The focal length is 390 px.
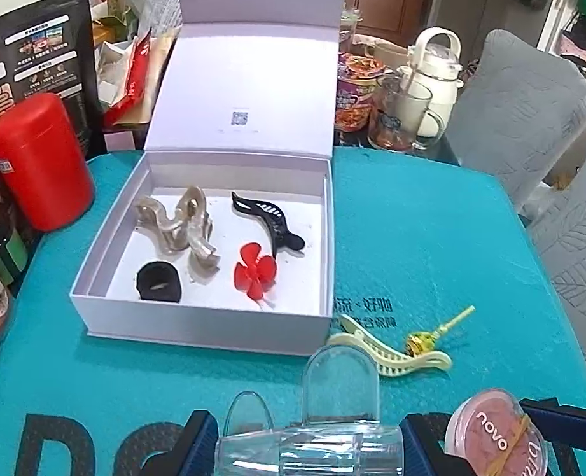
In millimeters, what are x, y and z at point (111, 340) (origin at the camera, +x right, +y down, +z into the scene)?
(-168, 88, 322)

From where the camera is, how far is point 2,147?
332 mm

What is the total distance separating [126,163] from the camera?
0.511 metres

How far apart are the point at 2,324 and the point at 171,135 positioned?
0.286 m

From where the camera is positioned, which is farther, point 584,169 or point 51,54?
point 584,169

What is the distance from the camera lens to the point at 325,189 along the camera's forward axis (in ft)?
1.488

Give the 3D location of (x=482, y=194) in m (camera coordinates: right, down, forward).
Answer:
(0.268, -0.072, 0.512)

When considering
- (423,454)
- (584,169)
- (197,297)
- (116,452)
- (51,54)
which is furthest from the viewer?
(584,169)

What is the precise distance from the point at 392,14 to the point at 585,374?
159.39 inches

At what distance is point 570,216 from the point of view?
496mm

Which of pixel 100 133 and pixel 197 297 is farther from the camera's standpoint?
pixel 100 133

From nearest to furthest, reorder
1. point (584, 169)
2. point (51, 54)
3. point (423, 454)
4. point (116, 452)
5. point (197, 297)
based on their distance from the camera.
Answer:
point (423, 454) → point (116, 452) → point (197, 297) → point (51, 54) → point (584, 169)

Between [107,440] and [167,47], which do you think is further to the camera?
[167,47]

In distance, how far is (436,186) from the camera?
1.689ft

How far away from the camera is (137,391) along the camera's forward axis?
11.39 inches

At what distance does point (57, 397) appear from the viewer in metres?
0.276

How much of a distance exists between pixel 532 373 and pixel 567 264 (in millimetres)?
257

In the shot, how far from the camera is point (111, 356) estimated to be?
1.021ft

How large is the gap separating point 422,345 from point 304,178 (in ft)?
0.790

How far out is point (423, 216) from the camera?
0.473 meters

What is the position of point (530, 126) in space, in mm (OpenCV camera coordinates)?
(493, -262, 697)

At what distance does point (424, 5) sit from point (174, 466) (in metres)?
4.291

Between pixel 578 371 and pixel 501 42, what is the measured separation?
856mm
